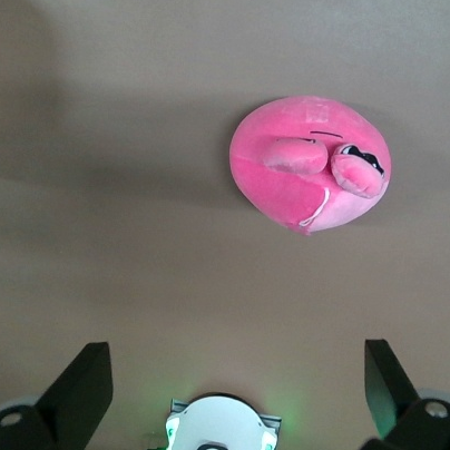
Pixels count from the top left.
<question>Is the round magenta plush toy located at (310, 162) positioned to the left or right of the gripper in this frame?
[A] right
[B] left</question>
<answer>[A]</answer>
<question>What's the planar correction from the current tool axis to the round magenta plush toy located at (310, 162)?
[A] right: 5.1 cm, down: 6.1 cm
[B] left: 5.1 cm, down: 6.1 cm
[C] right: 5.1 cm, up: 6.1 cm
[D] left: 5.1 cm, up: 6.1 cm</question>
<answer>[C]</answer>
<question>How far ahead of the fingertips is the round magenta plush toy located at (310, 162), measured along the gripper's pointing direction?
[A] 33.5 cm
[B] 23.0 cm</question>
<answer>[B]</answer>
